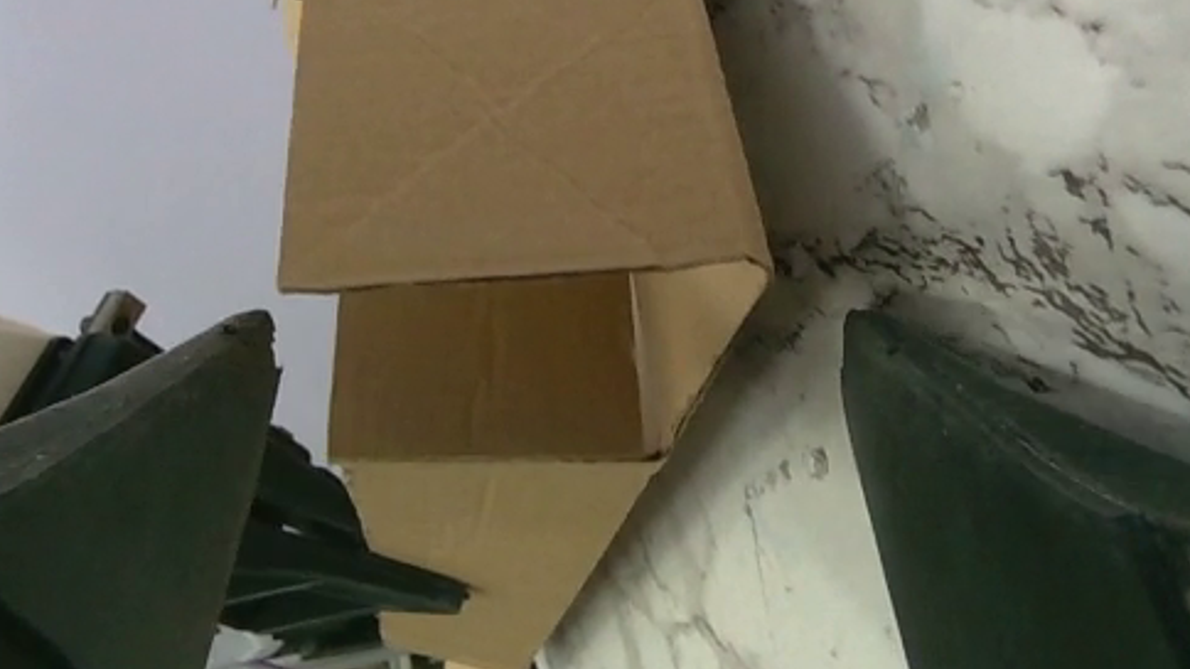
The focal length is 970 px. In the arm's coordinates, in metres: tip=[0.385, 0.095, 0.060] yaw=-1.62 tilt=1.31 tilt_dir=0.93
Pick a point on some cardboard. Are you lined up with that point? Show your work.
Cardboard: at (524, 207)
Where the gripper would land if lowered vertically: (681, 311)
Offset right in the image ≈ 0.016 m (measured parallel to the ground, though from here the point appears left of the landing spot)
Offset up in the image ≈ 0.025 m
Image right, in the arm's axes = (cos(yaw), sin(yaw)) = (cos(-1.62), sin(-1.62)) = (-0.049, -0.999)
Image up, in the arm's axes = (-sin(yaw), cos(yaw)) = (0.999, -0.049)
Move = offset right * image right + offset up * image up = 0.016 * (-0.049, -0.999) + 0.025 * (0.999, -0.049) = (0.024, -0.017) m
Target = tip + move = (0.385, 0.095) + (0.024, -0.017) = (0.409, 0.078) m
Length of the move = sqrt(0.024^2 + (-0.017)^2) = 0.029 m
Lined up (within 0.02 m)? 0.029 >= 0.02, so no
